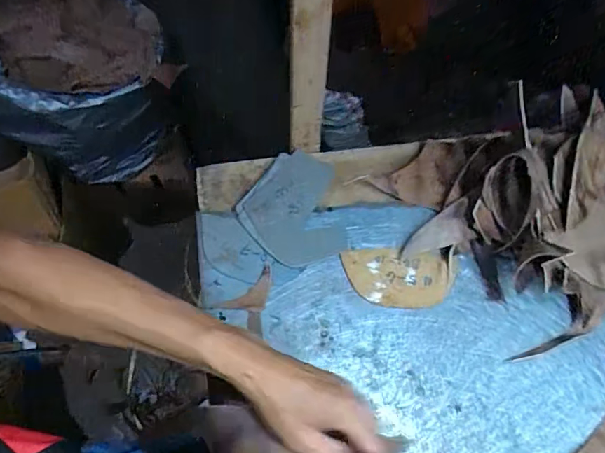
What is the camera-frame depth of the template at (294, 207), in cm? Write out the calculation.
Edge pixels: (294, 152), (294, 267)
True size parallel to the image plane ≈ 13.8 cm
Apparent size = 267 − 152 = 115 px
Focal length ≈ 460 px
Depth = focal length × true size / apparent size = 460 × 13.8 / 115 = 55.2 cm
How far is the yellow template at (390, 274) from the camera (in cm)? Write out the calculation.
Edge pixels: (345, 275), (454, 275)
True size parallel to the image plane ≈ 12.3 cm
Apparent size = 454 − 345 = 109 px
Depth = focal length × true size / apparent size = 460 × 12.3 / 109 = 51.9 cm
